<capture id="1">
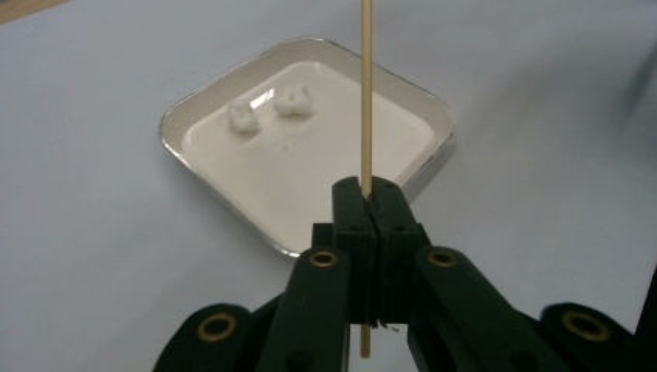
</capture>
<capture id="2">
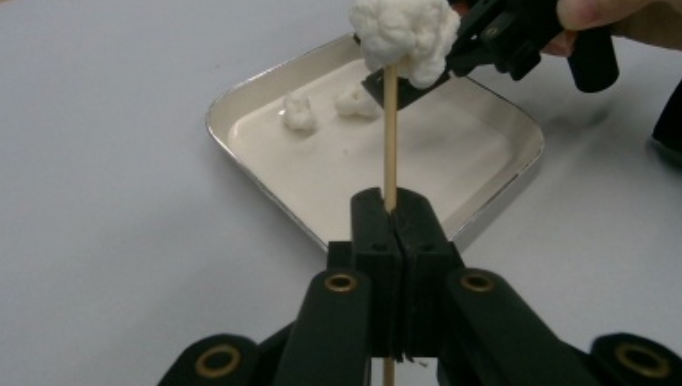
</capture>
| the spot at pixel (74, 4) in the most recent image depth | 31.3 centimetres |
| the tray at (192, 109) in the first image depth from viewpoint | 22.8 centimetres |
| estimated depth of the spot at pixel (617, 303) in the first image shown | 17.0 centimetres |
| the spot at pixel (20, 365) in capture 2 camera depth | 15.0 centimetres |
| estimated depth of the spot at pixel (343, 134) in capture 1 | 23.1 centimetres |
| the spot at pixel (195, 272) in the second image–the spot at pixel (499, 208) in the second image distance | 15.7 centimetres |
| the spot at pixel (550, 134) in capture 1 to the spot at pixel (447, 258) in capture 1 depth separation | 16.9 centimetres |
